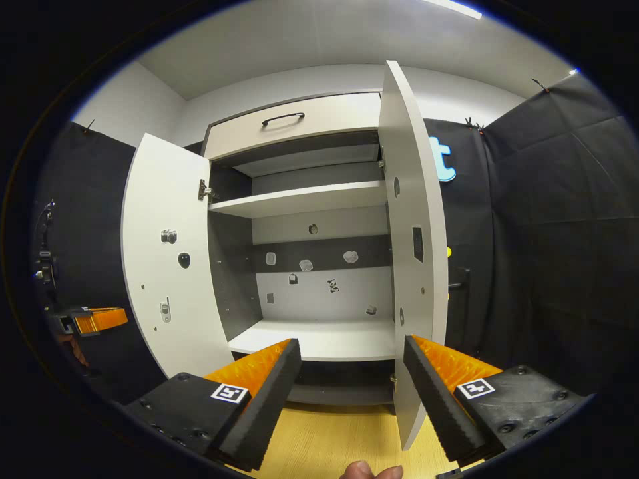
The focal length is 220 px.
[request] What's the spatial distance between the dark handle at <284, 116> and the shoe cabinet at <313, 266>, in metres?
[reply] ~0.531 metres
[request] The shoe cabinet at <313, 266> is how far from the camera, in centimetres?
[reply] Looks like 72.3 centimetres.
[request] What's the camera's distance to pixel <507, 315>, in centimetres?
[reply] 60.8 centimetres.
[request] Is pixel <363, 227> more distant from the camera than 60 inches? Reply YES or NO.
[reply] NO.
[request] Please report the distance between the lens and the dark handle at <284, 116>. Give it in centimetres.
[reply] 44.3 centimetres or so.
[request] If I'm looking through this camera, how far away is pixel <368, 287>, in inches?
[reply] 27.1 inches or so.
